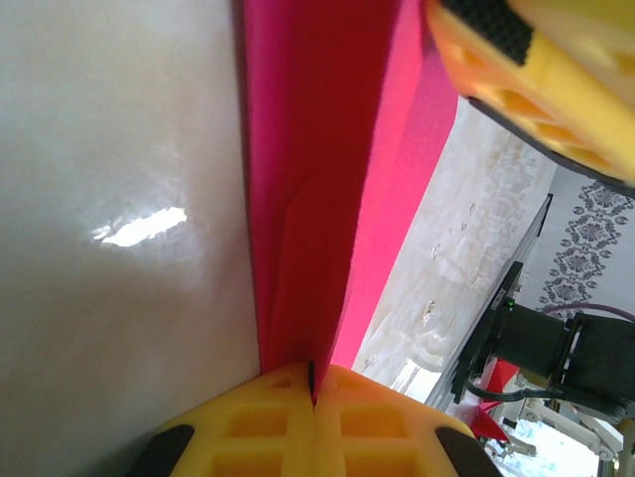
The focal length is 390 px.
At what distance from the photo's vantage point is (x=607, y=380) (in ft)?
1.086

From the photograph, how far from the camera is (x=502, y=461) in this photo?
10.941 ft

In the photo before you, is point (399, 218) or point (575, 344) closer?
point (399, 218)

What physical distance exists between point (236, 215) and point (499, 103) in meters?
0.050

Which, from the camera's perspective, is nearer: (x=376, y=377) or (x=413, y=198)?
(x=413, y=198)

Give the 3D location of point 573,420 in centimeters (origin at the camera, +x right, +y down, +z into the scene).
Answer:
(79.8, 54.2, 117.1)

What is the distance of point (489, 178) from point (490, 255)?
4.38 inches

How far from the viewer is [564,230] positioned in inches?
24.87

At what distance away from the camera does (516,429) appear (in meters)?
3.284

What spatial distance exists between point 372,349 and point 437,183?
0.207ft

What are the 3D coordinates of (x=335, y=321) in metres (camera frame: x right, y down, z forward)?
(0.005, 0.015, 0.072)

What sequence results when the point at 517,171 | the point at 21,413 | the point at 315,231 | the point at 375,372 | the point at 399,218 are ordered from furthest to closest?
the point at 517,171
the point at 375,372
the point at 399,218
the point at 315,231
the point at 21,413

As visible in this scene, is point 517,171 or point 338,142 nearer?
point 338,142

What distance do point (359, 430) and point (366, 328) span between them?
5.2cm

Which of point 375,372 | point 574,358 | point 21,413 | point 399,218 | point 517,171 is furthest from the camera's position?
point 574,358

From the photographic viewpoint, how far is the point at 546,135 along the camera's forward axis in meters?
0.074

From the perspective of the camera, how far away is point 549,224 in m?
0.643

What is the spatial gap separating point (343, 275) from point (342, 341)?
0.159 ft

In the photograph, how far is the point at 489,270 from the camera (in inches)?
12.49

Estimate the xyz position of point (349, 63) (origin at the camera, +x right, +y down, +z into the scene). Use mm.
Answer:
(5, -23, 51)

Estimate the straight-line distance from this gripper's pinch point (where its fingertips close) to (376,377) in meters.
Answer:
0.068

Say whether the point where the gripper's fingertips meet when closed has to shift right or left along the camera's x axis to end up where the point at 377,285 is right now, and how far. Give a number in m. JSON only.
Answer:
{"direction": "right", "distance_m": 0.019}

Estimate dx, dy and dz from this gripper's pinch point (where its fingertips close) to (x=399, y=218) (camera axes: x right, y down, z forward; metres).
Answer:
(0.025, -0.041, 0.022)

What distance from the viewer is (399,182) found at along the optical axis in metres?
0.106

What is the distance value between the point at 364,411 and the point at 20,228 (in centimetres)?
6.0

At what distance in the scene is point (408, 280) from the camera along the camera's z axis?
0.484ft

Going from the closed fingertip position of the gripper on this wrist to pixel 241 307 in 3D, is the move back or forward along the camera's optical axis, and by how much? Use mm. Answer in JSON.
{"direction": "back", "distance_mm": 23}
